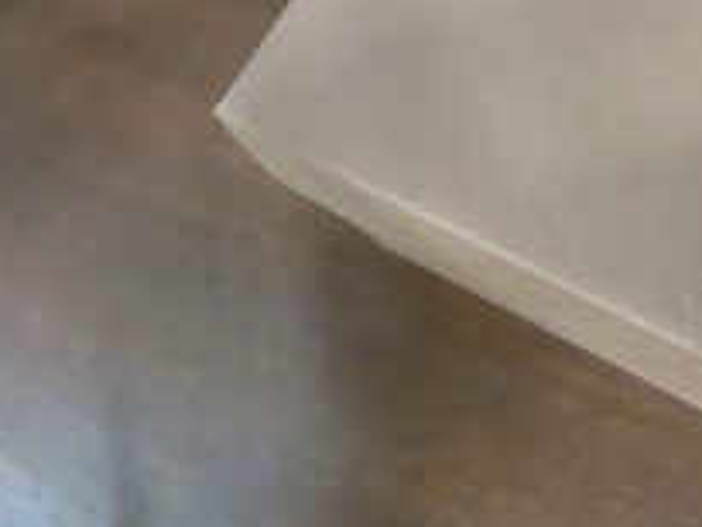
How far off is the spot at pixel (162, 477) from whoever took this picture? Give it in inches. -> 17.8
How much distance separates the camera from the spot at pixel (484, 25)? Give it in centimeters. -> 32.9
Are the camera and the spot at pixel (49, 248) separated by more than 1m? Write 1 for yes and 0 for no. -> 0
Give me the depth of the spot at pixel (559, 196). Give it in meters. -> 0.293
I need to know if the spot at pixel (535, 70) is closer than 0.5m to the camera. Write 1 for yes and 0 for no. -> 1
